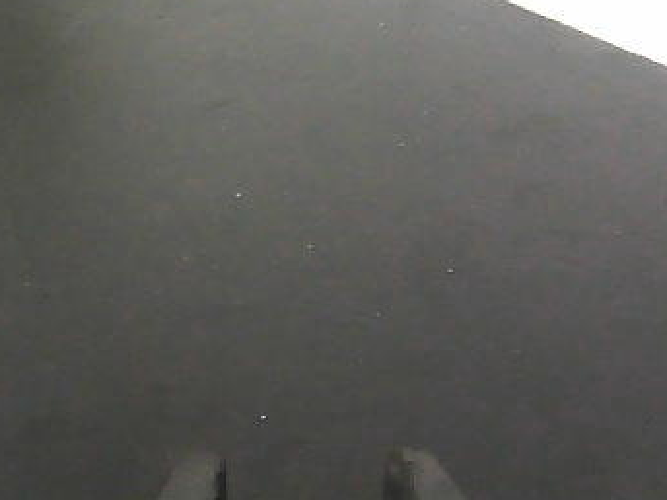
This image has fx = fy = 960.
In terms of distance to the camera, which is greater: the spot at pixel x=370, y=154 or the spot at pixel x=69, y=446?
The spot at pixel x=370, y=154.
The spot at pixel x=623, y=497 — depth? Roughly is fine.
12 in.
Quick one: the spot at pixel x=562, y=442 or the spot at pixel x=209, y=152, which is farther out from the camera?
The spot at pixel x=209, y=152.
Tell me how far into the scene the spot at pixel x=92, y=452 sits, measured from the camera. Roughly is fine.
12 in.
